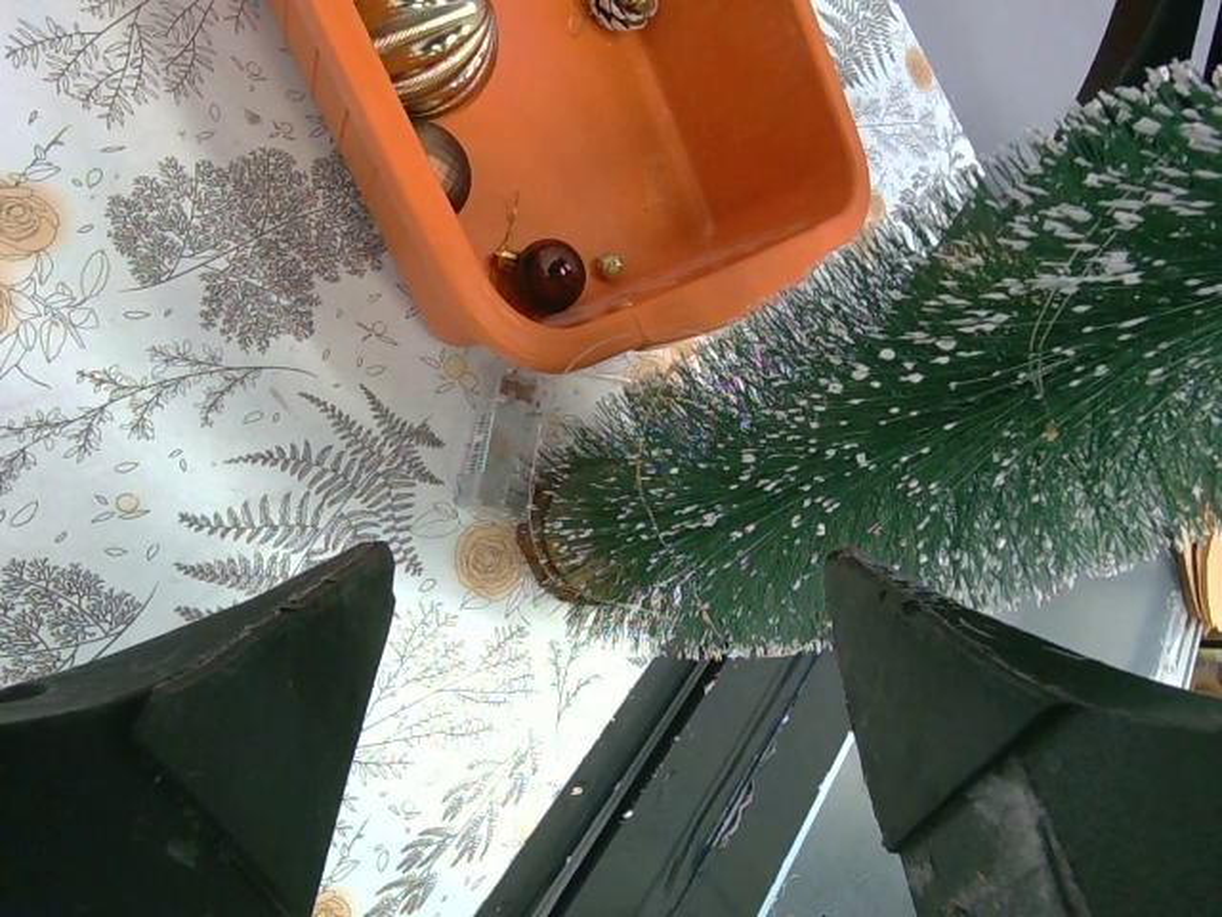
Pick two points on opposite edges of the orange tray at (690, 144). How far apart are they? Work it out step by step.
True size ≈ 27.3 cm
Edge pixels: (358, 186), (867, 186)
Size in pixels = 867 - 358 = 509 px
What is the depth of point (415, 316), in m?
0.37
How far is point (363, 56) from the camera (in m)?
0.26
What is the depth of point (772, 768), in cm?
46.6
